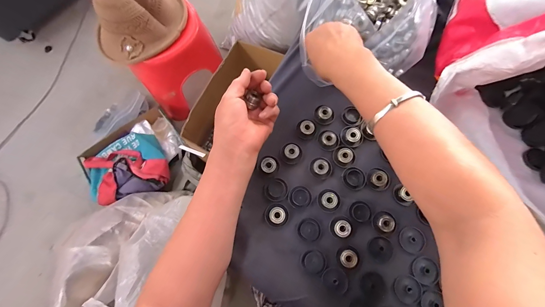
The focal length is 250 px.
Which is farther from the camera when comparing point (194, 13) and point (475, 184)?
point (194, 13)

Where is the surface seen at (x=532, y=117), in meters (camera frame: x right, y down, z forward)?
(0.373, -0.052, 0.360)

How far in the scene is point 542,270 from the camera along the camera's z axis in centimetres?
16.1

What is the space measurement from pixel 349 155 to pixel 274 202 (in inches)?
5.09

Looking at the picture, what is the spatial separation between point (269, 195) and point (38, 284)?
923mm

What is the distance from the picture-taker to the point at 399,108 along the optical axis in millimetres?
253

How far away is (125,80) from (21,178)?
20.47 inches

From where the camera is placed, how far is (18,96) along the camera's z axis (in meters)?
0.974

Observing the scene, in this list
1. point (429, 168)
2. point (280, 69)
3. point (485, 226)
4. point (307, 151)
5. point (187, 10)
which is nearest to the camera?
point (485, 226)

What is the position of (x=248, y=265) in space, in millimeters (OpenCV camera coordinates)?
(-32, 150, 337)

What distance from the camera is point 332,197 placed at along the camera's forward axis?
35.1 cm

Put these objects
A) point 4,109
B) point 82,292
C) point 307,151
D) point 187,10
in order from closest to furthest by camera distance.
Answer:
point 307,151
point 82,292
point 187,10
point 4,109

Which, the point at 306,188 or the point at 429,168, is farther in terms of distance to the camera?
the point at 306,188

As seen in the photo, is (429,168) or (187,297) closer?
(429,168)

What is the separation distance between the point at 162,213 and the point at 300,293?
0.311 metres

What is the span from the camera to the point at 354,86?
0.963 feet

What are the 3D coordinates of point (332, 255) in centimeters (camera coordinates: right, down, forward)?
(8.0, 13.6, 33.7)

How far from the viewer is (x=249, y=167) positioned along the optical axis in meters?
0.323

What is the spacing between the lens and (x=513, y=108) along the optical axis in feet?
1.243

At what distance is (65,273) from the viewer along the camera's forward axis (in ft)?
1.586

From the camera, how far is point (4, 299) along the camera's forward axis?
782mm

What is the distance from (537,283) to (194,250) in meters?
0.299
